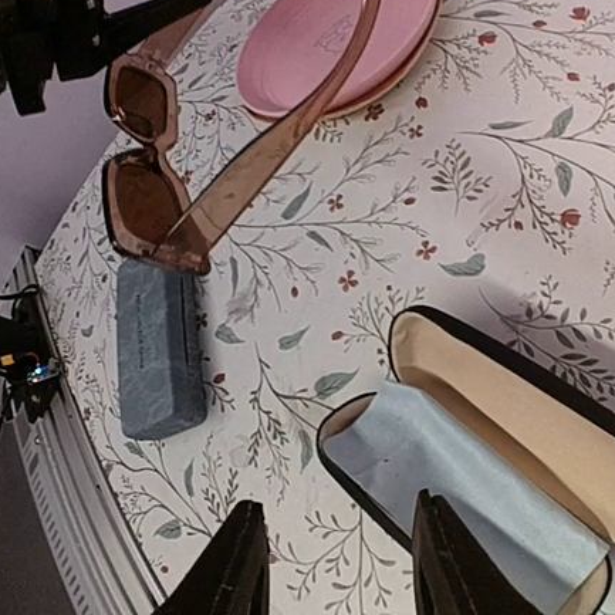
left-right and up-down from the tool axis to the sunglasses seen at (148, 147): left 0.083 metres, up 0.052 metres
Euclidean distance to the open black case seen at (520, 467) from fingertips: 0.140 metres
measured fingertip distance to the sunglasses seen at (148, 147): 0.174 metres
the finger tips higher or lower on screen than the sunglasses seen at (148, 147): lower
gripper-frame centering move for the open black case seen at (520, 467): right 0.085 metres, down 0.079 metres
